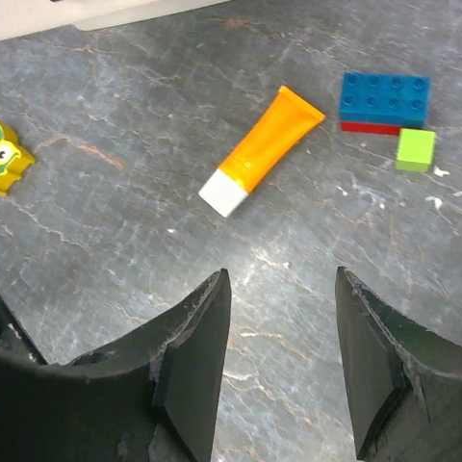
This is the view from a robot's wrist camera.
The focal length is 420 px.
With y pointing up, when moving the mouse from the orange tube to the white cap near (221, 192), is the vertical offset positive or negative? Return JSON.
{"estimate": "negative"}
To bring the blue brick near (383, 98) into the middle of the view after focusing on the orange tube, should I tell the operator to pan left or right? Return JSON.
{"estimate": "right"}
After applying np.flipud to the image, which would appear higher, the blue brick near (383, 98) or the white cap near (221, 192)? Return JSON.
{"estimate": "the white cap"}
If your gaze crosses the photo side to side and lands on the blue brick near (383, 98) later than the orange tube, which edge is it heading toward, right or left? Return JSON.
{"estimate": "right"}
